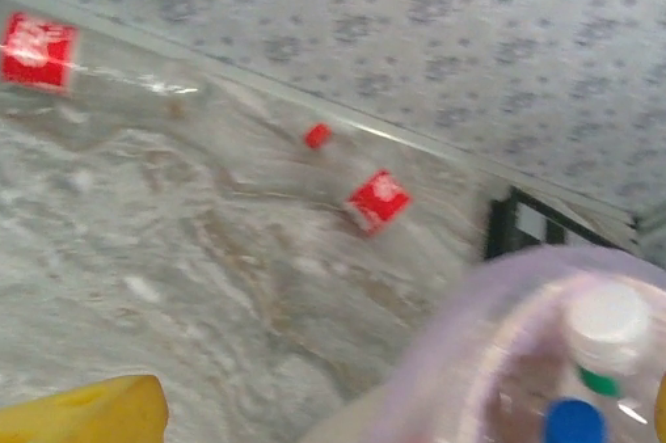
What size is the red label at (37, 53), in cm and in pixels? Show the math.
Physical size: about 5.5 cm
Edges: (29, 85), (45, 22)
Size in the image = sqrt((45 - 29)^2 + (85 - 22)^2) = 65 px
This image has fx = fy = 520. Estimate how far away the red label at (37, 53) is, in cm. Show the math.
Distance from the camera = focal length * physical size / size in the image = 520 * 5.5 / 65 = 44.0 cm
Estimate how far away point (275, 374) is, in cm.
45.6
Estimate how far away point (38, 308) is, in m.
0.39
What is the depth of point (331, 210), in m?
0.56
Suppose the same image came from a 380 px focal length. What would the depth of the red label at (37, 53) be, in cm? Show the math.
Distance from the camera = focal length * physical size / size in the image = 380 * 5.5 / 65 = 32.2 cm
